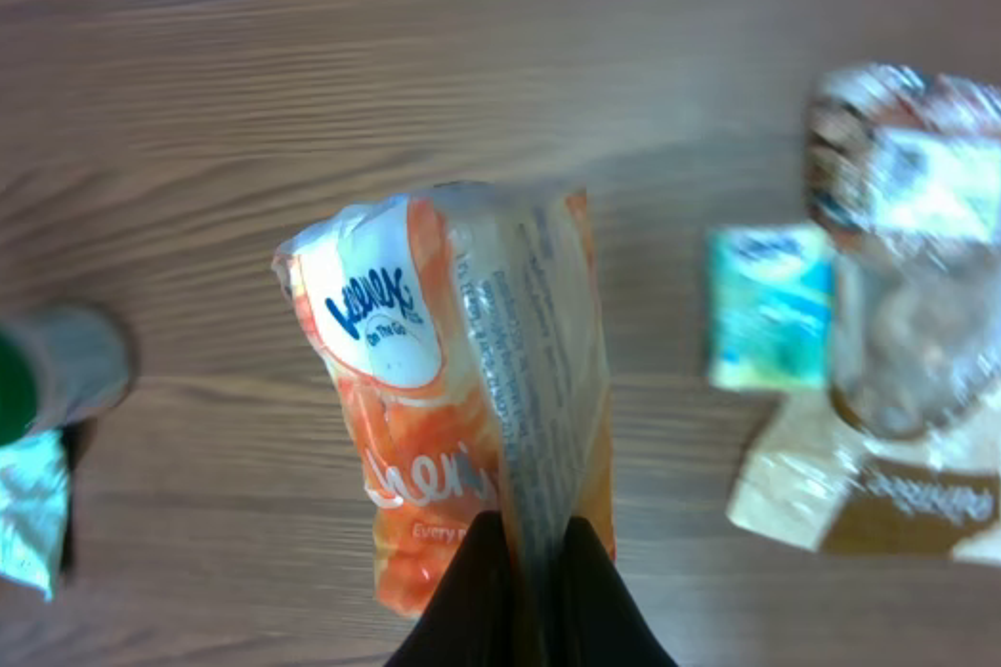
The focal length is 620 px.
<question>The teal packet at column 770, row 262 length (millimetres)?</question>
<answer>Roughly 73 mm</answer>
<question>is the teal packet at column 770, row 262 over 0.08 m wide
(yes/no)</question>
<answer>No</answer>
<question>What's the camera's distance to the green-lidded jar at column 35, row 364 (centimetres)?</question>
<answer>Roughly 29.9 cm</answer>
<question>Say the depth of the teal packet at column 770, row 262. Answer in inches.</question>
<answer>Roughly 10.7 in</answer>
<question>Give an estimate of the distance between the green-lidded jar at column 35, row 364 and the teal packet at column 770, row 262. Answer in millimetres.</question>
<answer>Roughly 351 mm</answer>
